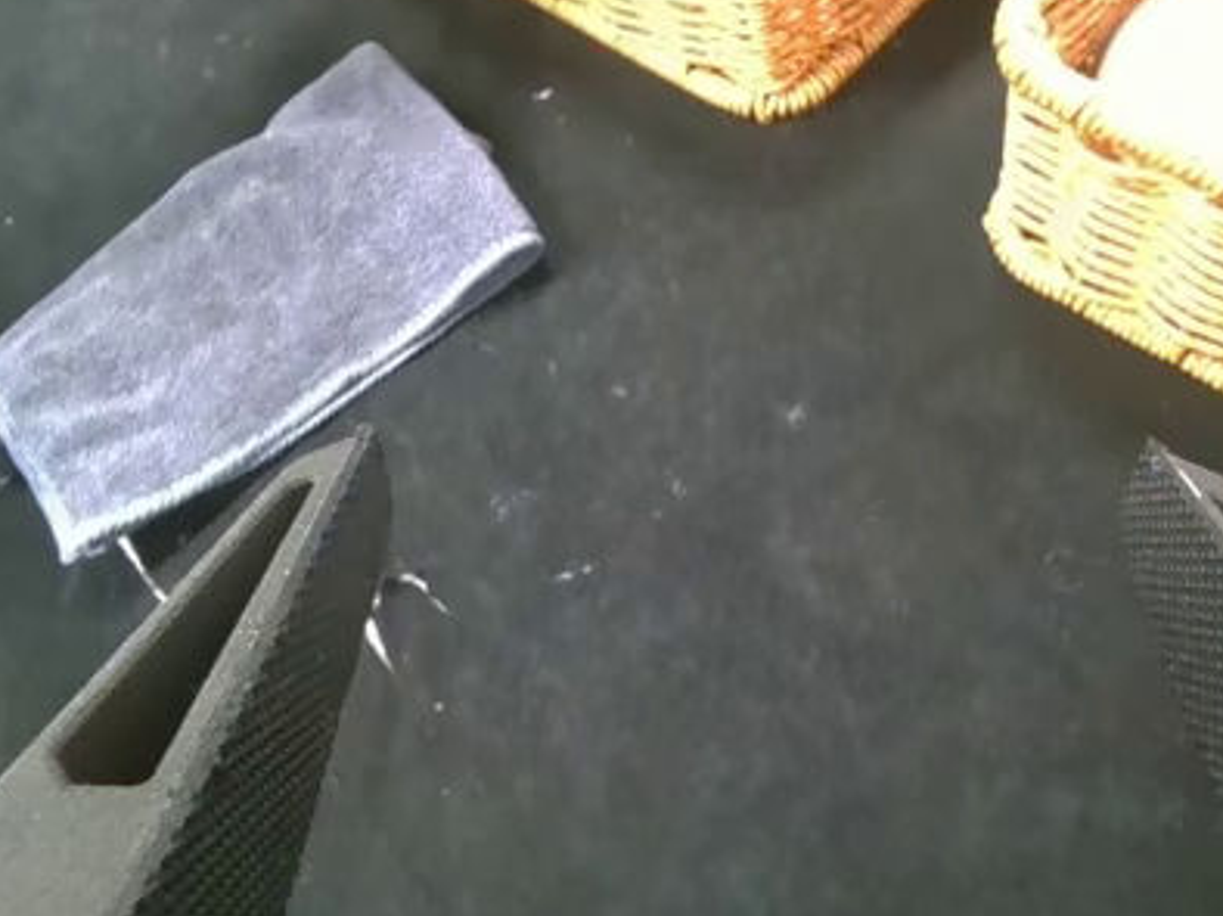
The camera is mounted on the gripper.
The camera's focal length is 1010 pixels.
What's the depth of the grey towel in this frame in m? 0.313m
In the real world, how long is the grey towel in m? 0.170m
